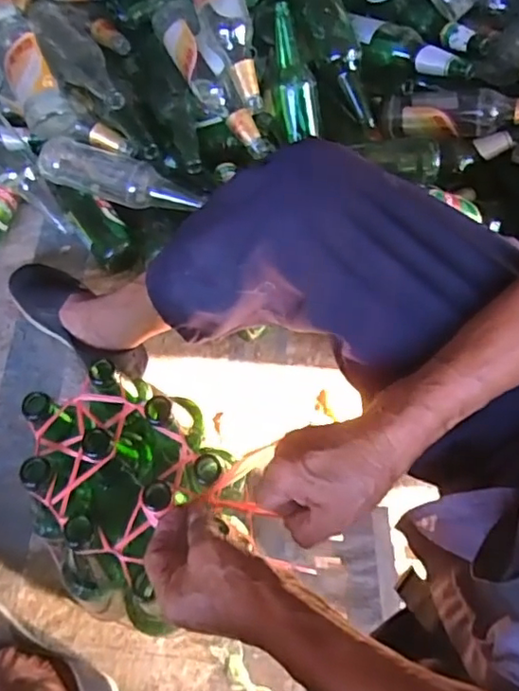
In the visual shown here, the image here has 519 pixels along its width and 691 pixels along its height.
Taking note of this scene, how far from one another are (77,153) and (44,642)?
25.51 inches

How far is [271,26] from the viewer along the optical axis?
2.572 ft

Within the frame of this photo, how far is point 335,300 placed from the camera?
0.466 m

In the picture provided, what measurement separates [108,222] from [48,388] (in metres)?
0.260

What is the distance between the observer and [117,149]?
0.818 m

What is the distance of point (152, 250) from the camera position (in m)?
0.796

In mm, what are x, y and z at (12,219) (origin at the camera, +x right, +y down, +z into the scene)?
(-384, -198, 847)

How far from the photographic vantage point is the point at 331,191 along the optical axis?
0.440 m

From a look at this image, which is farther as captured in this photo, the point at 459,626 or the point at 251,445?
the point at 251,445

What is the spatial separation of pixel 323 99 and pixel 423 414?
1.988 ft

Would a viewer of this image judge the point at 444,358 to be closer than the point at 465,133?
Yes

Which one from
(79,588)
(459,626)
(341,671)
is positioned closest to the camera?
(341,671)

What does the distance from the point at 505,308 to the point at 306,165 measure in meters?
0.187

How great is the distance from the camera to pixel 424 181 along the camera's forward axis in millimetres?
787

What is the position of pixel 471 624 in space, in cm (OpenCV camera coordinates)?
(13.5, 17.6, 38.6)

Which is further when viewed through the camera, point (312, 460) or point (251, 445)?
point (251, 445)

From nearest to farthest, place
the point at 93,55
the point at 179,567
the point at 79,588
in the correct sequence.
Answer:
1. the point at 179,567
2. the point at 79,588
3. the point at 93,55

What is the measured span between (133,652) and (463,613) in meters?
0.436

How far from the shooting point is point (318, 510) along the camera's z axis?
422 millimetres

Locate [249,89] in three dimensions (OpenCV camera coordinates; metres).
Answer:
(-0.014, -0.354, 0.740)

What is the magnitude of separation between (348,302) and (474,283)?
97 mm

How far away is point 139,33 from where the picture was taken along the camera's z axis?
826mm

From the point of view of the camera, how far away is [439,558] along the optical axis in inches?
17.37
